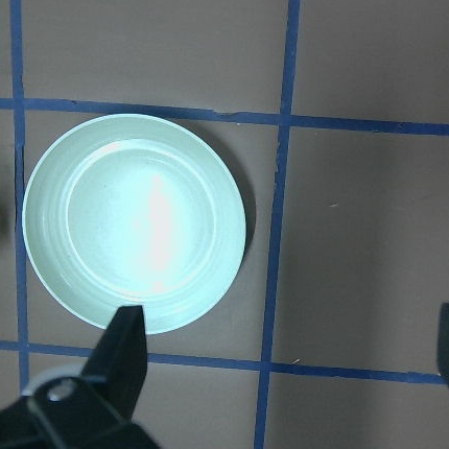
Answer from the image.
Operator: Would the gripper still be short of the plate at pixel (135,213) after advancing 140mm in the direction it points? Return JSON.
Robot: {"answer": true}
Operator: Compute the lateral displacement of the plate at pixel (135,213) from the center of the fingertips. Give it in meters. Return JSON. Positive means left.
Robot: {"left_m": 0.127}
